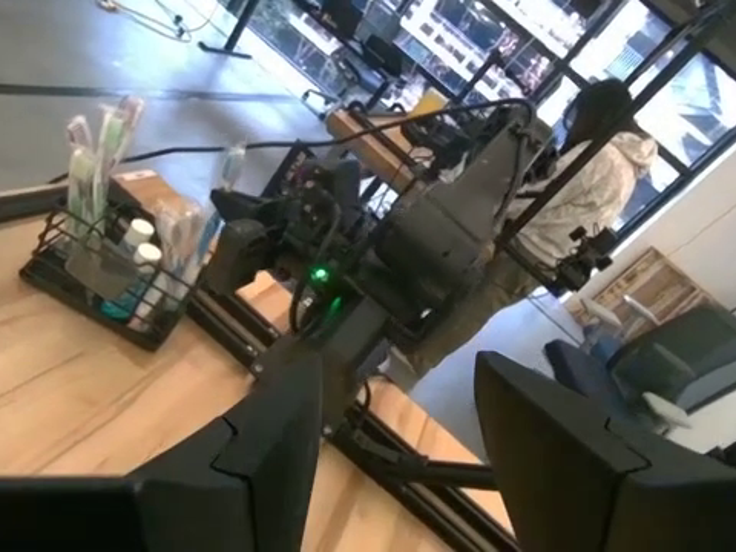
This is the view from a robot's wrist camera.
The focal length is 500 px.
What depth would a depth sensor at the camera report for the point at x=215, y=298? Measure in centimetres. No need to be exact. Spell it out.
sixty-three centimetres
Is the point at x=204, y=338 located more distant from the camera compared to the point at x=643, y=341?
no
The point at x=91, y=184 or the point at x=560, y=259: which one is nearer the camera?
the point at x=91, y=184
